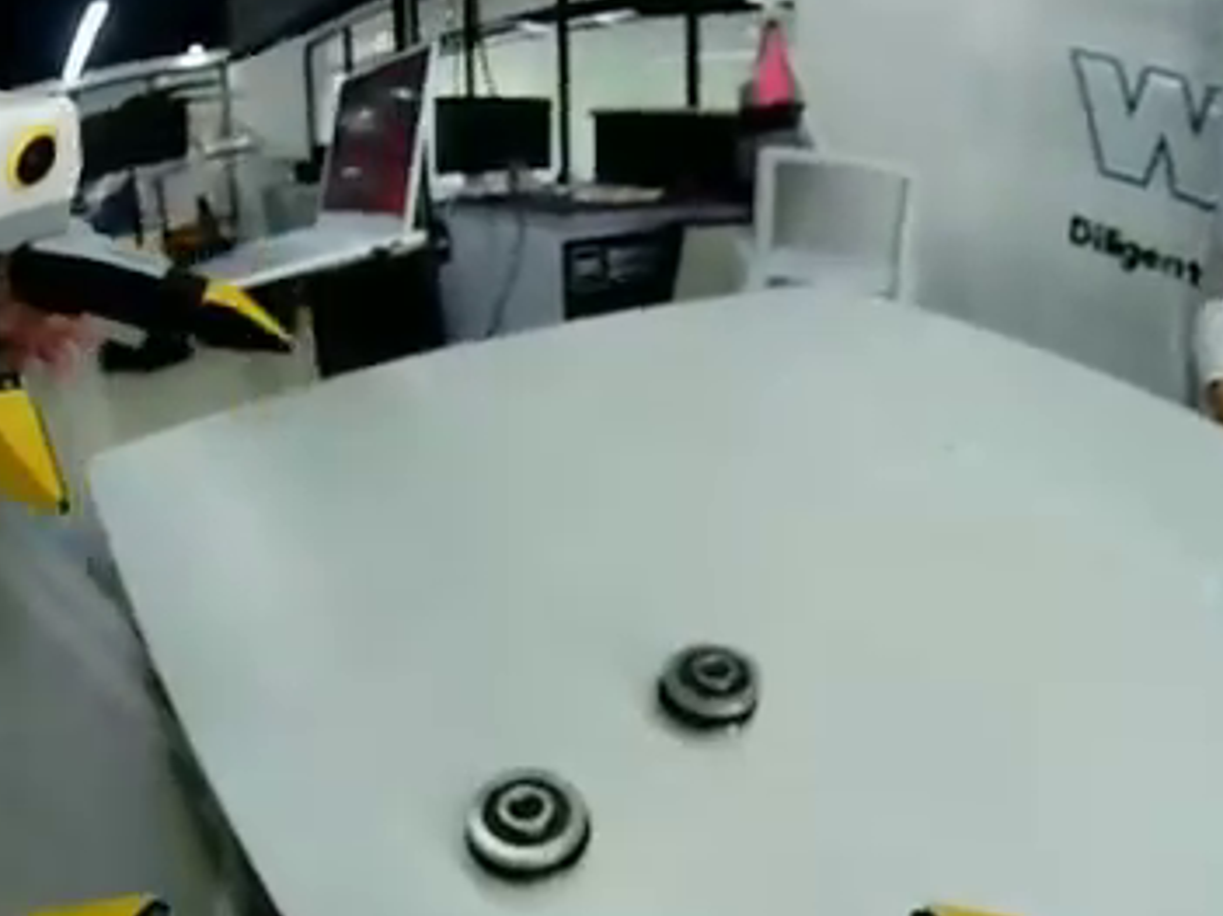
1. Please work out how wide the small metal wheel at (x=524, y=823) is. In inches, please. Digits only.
1.6
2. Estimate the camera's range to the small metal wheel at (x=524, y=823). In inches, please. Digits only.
9.3
